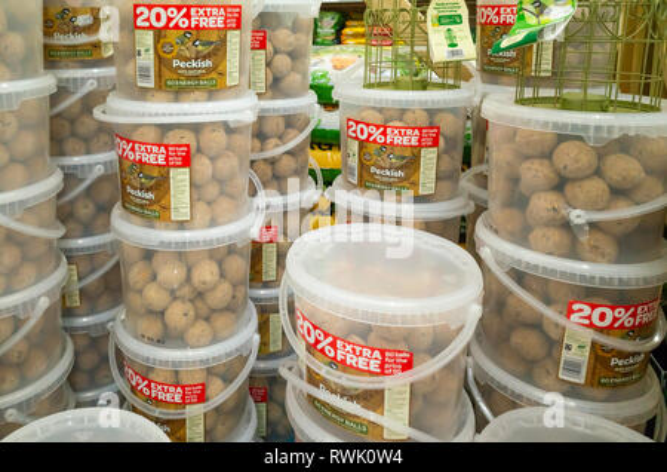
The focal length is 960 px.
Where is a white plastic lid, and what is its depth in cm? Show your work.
Position in the image: (387, 267)
Edge pixels: (286, 261), (480, 288)
Span in pixels = sqrt((480 - 286)^2 + (288 - 261)^2) = 196 px
Real span ≈ 26.7 cm
Distance from the camera = focal length * real span / span in pixels = 960 * 26.7 / 196 = 130.8 cm
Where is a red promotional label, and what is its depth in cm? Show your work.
Position in the image: (353, 351)
Edge pixels: (298, 330), (408, 370)
Span in pixels = sqrt((408 - 298)^2 + (370 - 330)^2) = 117 px
Real span ≈ 14.7 cm
Distance from the camera = focal length * real span / span in pixels = 960 * 14.7 / 117 = 120.6 cm
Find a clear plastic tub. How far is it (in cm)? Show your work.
Position in the image: (383, 327)
Edge pixels: (349, 224), (418, 440)
Span in pixels = sqrt((418 - 349)^2 + (440 - 224)^2) = 227 px
Real span ≈ 28.9 cm
Distance from the camera = focal length * real span / span in pixels = 960 * 28.9 / 227 = 122.2 cm
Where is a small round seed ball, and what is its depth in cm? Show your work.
Position in the image: (574, 159)
Edge pixels: (552, 156), (596, 164)
Span in pixels = sqrt((596 - 552)^2 + (164 - 156)^2) = 45 px
Real span ≈ 6.0 cm
Distance from the camera = focal length * real span / span in pixels = 960 * 6.0 / 45 = 128.0 cm
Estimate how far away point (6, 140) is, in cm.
138.6
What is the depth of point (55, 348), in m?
1.550
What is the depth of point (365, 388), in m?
1.201
